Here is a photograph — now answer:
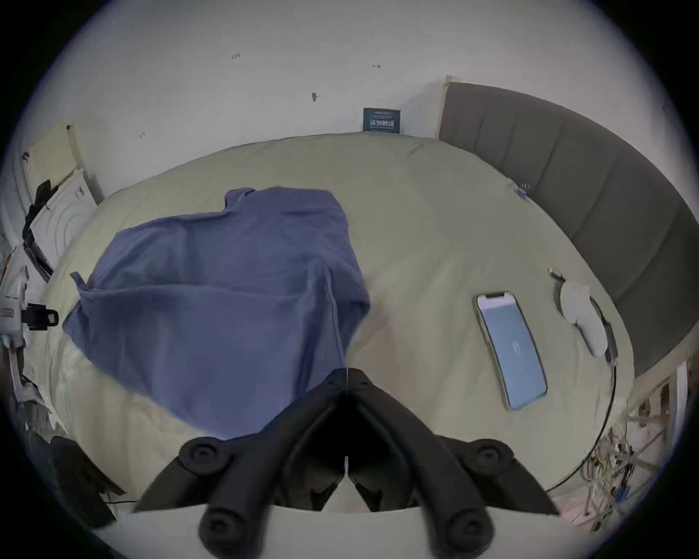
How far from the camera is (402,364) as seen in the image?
0.178 meters

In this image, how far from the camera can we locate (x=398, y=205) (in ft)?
1.086

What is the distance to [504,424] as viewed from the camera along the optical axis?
131mm

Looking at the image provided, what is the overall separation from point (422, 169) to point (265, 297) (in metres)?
0.458

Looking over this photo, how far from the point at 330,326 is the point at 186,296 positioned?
17.8 centimetres

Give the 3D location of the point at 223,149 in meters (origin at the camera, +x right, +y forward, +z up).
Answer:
(-0.617, 0.760, 0.643)

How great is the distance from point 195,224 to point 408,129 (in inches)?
39.16

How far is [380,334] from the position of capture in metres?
0.195

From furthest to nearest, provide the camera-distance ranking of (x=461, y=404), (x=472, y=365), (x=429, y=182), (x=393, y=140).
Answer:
1. (x=393, y=140)
2. (x=429, y=182)
3. (x=472, y=365)
4. (x=461, y=404)

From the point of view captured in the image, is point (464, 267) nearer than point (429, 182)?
Yes

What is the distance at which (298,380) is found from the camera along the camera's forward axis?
0.514 feet

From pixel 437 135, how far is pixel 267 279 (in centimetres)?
104.6

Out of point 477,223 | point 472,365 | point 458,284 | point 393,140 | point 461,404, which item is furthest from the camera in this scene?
point 393,140

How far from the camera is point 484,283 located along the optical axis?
0.761ft

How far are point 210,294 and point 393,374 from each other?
21.2 centimetres

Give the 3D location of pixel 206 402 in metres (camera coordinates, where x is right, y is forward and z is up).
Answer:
(-0.133, 0.141, -0.114)

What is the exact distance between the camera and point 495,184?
0.383 m

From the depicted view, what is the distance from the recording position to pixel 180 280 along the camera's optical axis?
0.214m

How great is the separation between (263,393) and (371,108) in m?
1.068

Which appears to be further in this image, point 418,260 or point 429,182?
point 429,182

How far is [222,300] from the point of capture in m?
0.199

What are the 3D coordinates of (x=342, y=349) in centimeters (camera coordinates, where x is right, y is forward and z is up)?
(-0.6, 17.9, -6.2)

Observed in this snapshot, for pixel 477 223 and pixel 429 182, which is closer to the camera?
pixel 477 223
